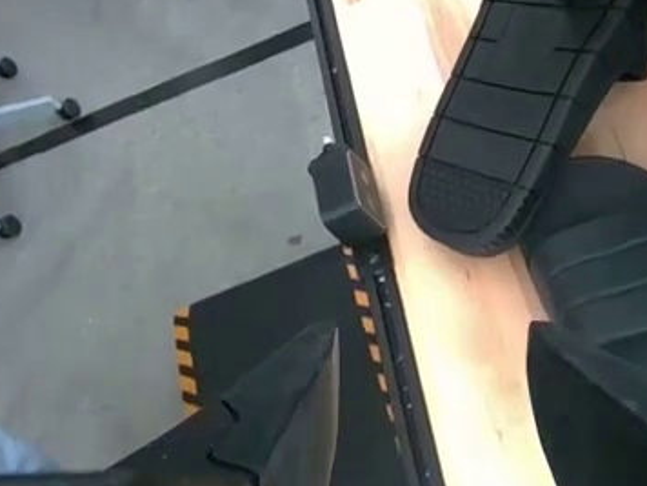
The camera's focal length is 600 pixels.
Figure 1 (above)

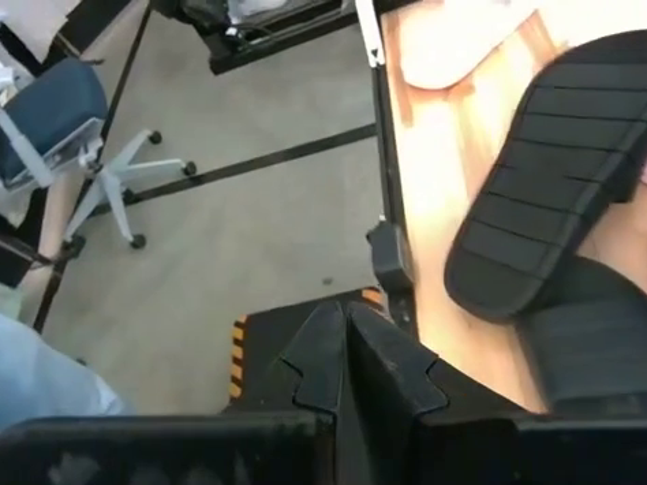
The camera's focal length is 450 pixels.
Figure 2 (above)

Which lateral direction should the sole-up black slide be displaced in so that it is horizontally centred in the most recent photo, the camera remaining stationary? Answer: Left.
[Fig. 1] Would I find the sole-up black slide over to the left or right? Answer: Right.
